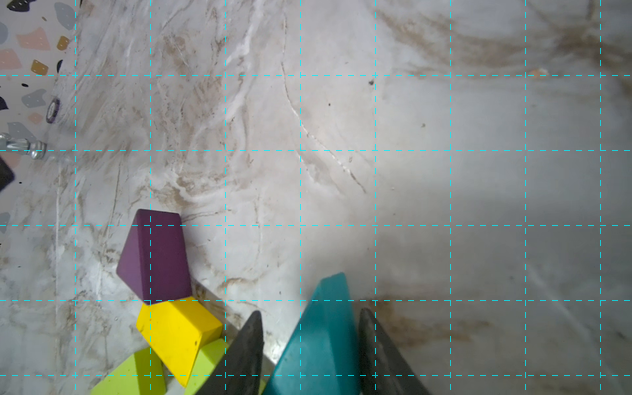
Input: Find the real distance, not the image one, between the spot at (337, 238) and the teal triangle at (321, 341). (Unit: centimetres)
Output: 4.4
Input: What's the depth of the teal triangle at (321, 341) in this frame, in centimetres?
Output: 7.6
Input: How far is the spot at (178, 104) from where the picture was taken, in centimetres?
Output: 19.5
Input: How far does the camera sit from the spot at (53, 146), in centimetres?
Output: 33.2
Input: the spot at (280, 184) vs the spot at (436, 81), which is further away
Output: spot at (280, 184)
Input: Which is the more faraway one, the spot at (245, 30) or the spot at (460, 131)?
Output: spot at (245, 30)
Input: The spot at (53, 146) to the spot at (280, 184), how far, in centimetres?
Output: 42.5
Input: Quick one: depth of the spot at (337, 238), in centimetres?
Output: 10.9
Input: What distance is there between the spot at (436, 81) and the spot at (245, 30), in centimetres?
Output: 14.5
